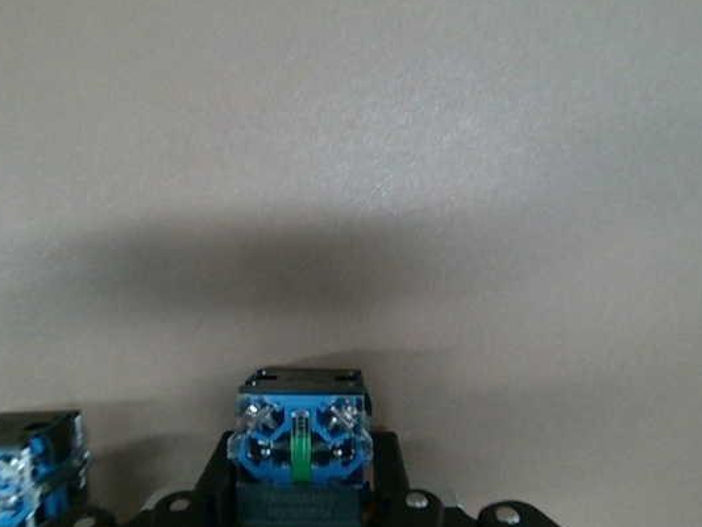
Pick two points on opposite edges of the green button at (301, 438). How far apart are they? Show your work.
True size: about 1.8 cm
Opposite edges: (301, 411), (301, 482)
Size in the image = 482 - 411 = 71 px
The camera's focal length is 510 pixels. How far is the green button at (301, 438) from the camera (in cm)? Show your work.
Depth = focal length * true size / size in the image = 510 * 1.8 / 71 = 12.9 cm
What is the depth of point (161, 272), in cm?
15.7
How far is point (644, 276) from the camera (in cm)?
15.6
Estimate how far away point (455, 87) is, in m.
0.15
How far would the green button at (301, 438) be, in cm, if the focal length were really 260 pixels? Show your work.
Depth = focal length * true size / size in the image = 260 * 1.8 / 71 = 6.6 cm
